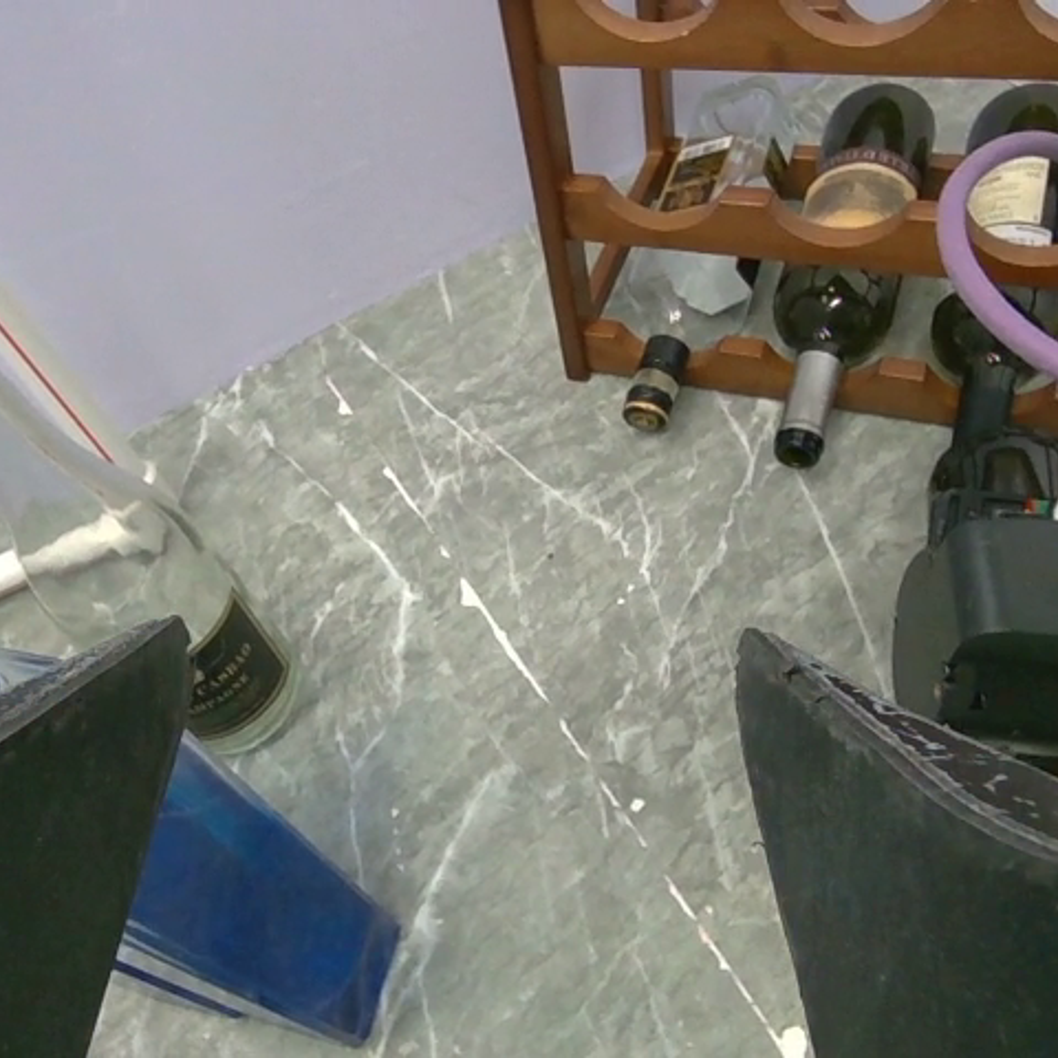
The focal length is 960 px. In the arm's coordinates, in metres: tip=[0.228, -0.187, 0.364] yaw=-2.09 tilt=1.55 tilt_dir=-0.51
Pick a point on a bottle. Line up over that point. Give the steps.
Bottle: at (122, 567)
Spot straight below the gripper: (612, 1053)
Error right in the image ≈ -0.192 m
Error up in the image ≈ 0.163 m
Image right, in the arm's axes = (cos(yaw), sin(yaw)) = (cos(-2.09), sin(-2.09)) = (-0.496, -0.868)
Image up, in the arm's axes = (-sin(yaw), cos(yaw)) = (0.868, -0.496)
Move = error right × image right + error up × image up = -0.192 × (-0.496, -0.868) + 0.163 × (0.868, -0.496) = (0.237, 0.086) m
New position = tip + move = (0.228, -0.187) + (0.237, 0.086) = (0.465, -0.101) m
Distance to move = √(0.237² + 0.086²) = 0.252 m
Lined up before the move (within 0.02 m)? 0.252 ≥ 0.02, so no
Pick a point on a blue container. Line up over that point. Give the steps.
Blue container: at (258, 937)
Spot straight below the gripper: (612, 1053)
Error right in the image ≈ -0.113 m
Error up in the image ≈ 0.014 m
Image right, in the arm's axes = (cos(yaw), sin(yaw)) = (cos(-2.09), sin(-2.09)) = (-0.496, -0.868)
Image up, in the arm's axes = (-sin(yaw), cos(yaw)) = (0.868, -0.496)
Move = error right × image right + error up × image up = -0.113 × (-0.496, -0.868) + 0.014 × (0.868, -0.496) = (0.068, 0.091) m
New position = tip + move = (0.228, -0.187) + (0.068, 0.091) = (0.296, -0.096) m
Distance to move = √(0.068² + 0.091²) = 0.114 m
Lined up before the move (within 0.02 m)? 0.114 ≥ 0.02, so no
